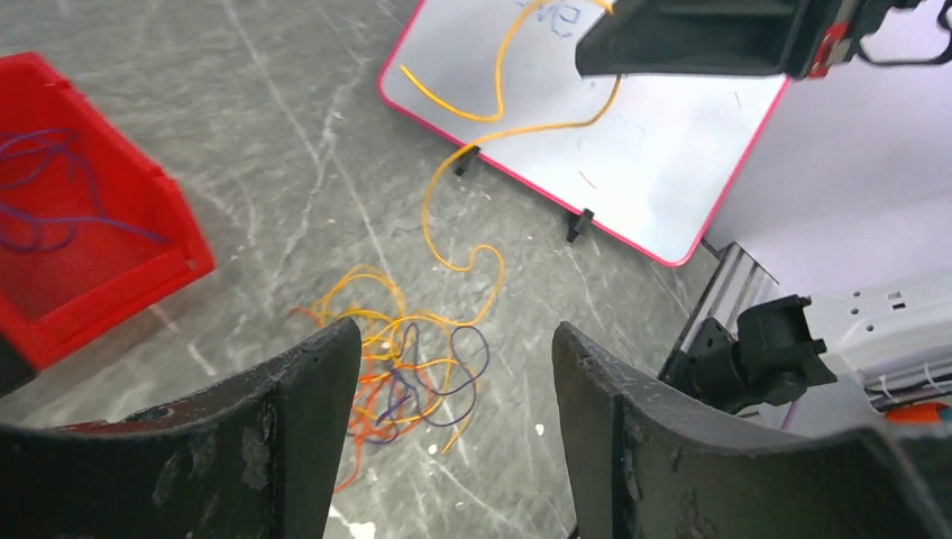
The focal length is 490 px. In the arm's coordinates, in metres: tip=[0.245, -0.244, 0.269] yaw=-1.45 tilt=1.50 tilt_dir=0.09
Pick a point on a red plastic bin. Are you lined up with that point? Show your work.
Red plastic bin: at (84, 298)
Where the gripper would land if lowered straight down: (315, 484)
Gap right in the image ~ -0.164 m
Gap up in the image ~ 0.082 m
Image right, in the arm's axes = (cos(yaw), sin(yaw)) = (cos(-1.45), sin(-1.45)) = (0.121, -0.993)
Image up, in the arm's axes = (-sin(yaw), cos(yaw)) = (0.993, 0.121)
Move = gap right * image right + gap up * image up = -0.164 * (0.121, -0.993) + 0.082 * (0.993, 0.121) = (0.062, 0.173) m
Target = tip + move = (0.245, -0.244) + (0.062, 0.173) = (0.307, -0.071) m
Distance to move = sqrt(0.062**2 + 0.173**2) = 0.184 m
Lined up (within 0.02 m)? 0.184 >= 0.02, so no
